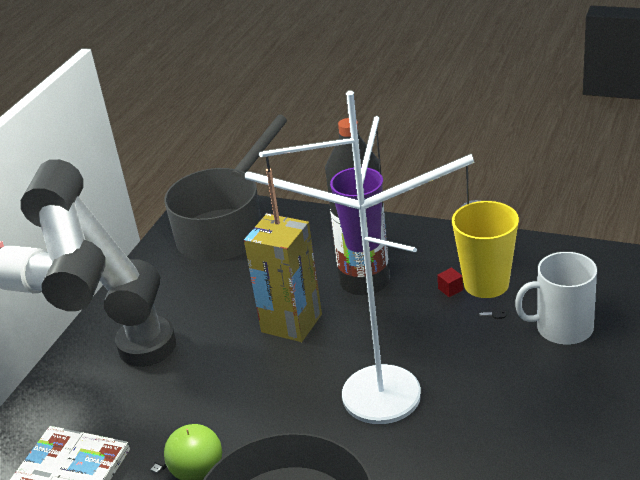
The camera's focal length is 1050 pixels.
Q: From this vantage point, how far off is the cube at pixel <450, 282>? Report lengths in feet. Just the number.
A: 5.7
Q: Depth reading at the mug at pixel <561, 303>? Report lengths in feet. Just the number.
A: 5.2
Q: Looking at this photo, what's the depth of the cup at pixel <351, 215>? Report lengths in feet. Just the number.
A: 5.0
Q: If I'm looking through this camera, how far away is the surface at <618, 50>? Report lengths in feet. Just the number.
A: 12.3
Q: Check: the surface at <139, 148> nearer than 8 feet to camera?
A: Nope
